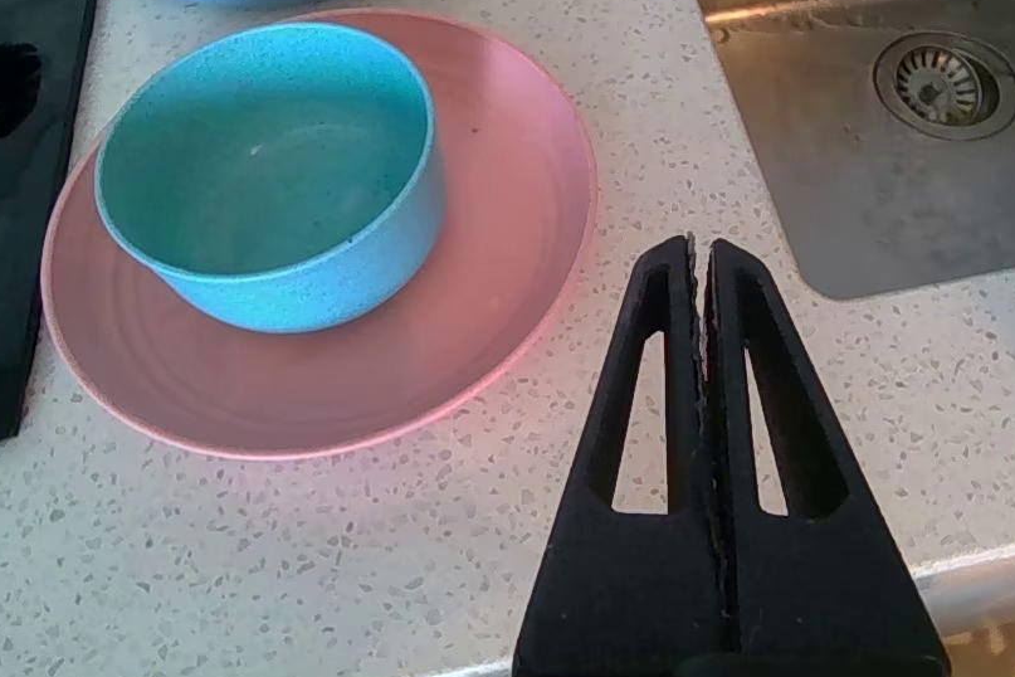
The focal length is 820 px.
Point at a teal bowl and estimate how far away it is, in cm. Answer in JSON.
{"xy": [271, 184], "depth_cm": 32.7}
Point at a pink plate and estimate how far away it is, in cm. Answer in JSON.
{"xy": [232, 391], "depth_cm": 29.3}
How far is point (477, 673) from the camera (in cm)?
24.9
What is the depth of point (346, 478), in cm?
28.0
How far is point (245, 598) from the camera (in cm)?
26.1
